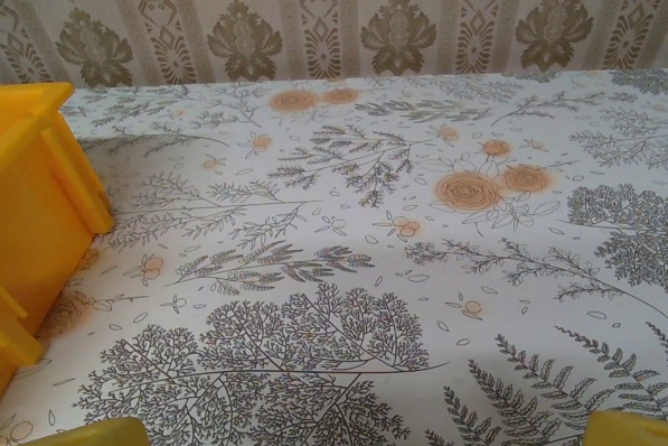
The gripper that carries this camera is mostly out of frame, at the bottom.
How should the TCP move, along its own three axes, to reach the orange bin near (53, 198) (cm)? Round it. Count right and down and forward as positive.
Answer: [-16, -1, 14]
